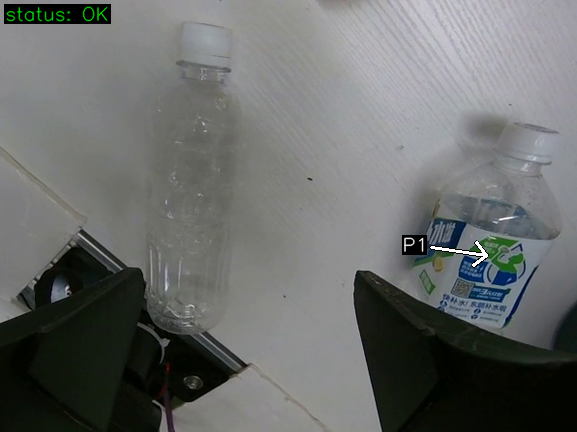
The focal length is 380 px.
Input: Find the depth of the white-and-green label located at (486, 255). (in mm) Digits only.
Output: 233
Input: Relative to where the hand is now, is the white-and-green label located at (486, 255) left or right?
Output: right
